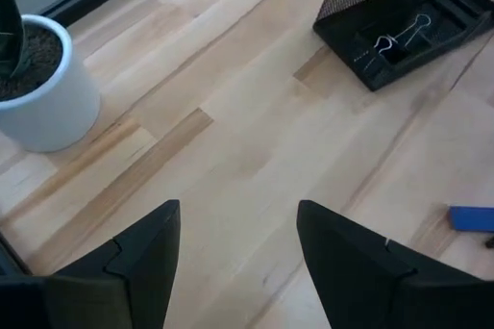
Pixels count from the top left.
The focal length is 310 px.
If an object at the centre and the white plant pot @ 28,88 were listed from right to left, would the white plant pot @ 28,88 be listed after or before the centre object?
after

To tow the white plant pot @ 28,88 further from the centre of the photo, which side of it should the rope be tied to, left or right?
left

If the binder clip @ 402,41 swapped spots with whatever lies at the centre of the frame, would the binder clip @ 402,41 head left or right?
left

